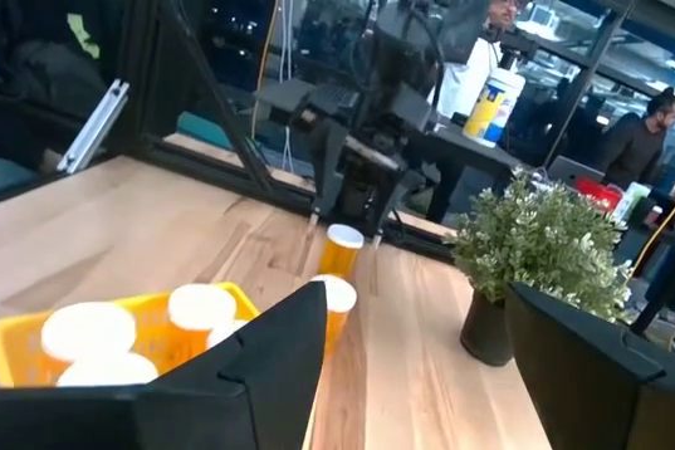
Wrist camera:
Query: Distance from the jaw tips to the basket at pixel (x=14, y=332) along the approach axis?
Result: About 4.0 inches.
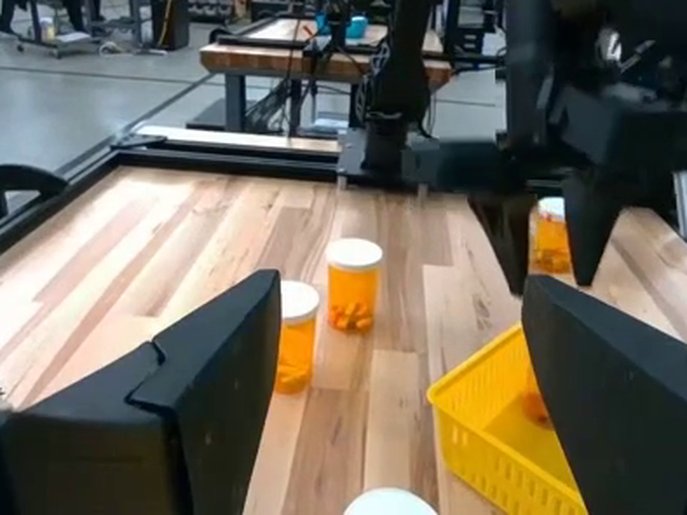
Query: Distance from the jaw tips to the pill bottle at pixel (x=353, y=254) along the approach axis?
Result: About 12.3 inches.
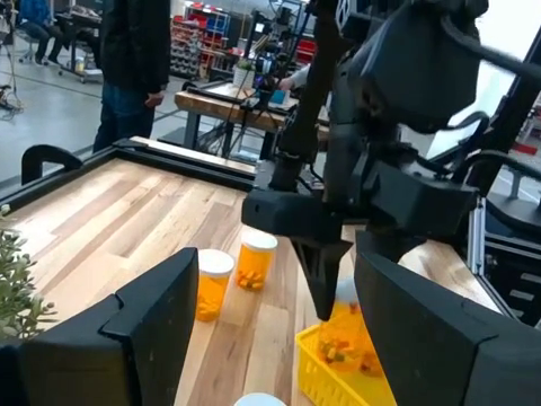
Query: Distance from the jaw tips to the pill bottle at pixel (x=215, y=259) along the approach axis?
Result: About 9.8 inches.
